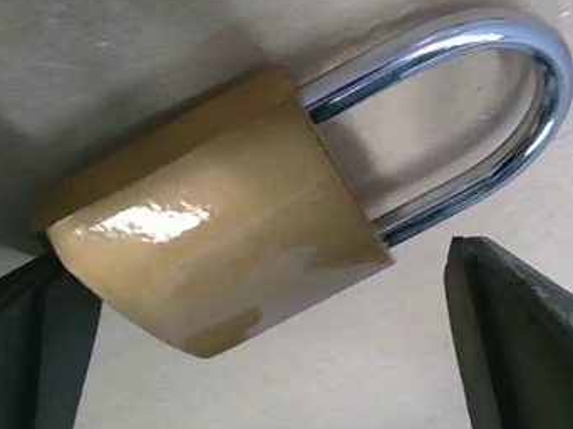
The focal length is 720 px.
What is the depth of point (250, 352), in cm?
20.3
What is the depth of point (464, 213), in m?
0.186
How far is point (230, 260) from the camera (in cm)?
13.4
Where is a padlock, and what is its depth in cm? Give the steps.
Pixel: (211, 232)
Endpoints: (96, 291), (562, 40)
Apparent size = √((562 - 96)² + (291 - 40)²) = 529 px
Real size ≈ 10.1 cm
Distance from the camera = focal length × real size / apparent size = 720 × 10.1 / 529 = 13.7 cm
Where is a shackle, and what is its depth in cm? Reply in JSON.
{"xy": [478, 31], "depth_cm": 13.5}
